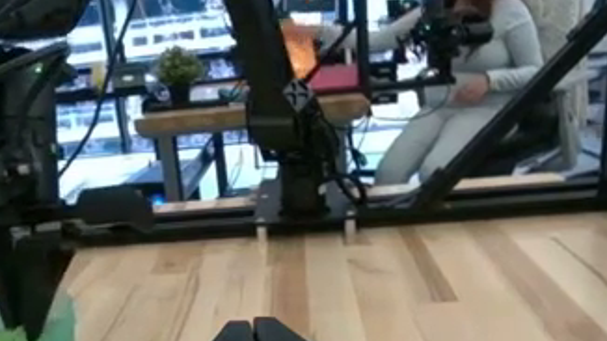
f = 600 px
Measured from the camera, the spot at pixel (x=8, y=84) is thirty-nine centimetres away.
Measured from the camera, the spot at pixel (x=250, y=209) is eighty-one centimetres away.
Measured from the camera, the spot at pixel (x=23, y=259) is thirty-nine centimetres away.
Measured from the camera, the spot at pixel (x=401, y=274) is sixty-three centimetres away.
